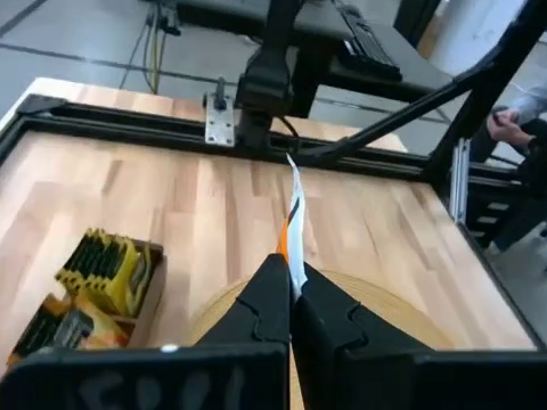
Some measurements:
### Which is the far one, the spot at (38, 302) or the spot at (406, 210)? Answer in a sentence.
Between the spot at (406, 210) and the spot at (38, 302), the one that lies farther from the camera is the spot at (406, 210).

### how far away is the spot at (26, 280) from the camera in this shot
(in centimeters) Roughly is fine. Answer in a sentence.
From the viewpoint of this photo, the spot at (26, 280) is 38 centimeters away.

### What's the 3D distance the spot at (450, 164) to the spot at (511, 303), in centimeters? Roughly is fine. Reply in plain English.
Straight-line distance, the spot at (450, 164) to the spot at (511, 303): 27 centimeters.

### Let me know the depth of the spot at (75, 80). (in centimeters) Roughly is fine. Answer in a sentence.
Relative to the camera, the spot at (75, 80) sits at a depth of 224 centimeters.

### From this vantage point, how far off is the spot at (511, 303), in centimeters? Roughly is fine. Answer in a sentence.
From the lens, the spot at (511, 303) is about 54 centimeters away.

